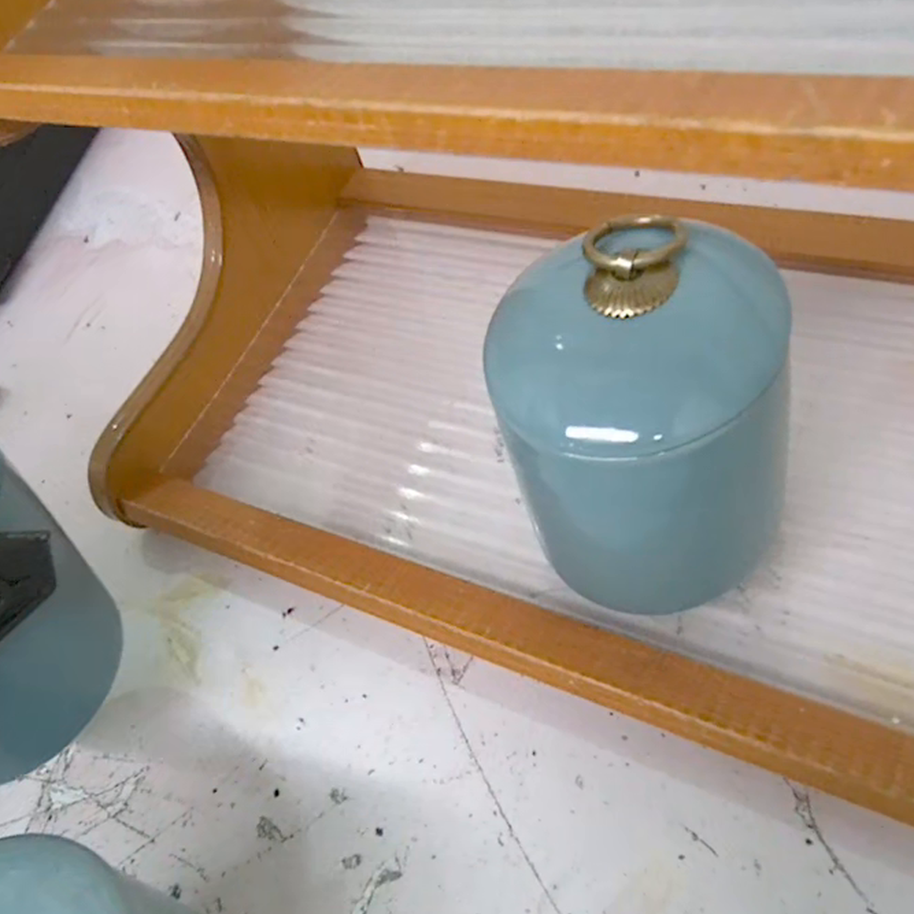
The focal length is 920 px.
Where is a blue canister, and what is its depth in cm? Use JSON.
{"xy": [640, 333], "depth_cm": 21.2}
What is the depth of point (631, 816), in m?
0.26
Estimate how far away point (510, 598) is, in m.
0.29
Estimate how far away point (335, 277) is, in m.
0.42
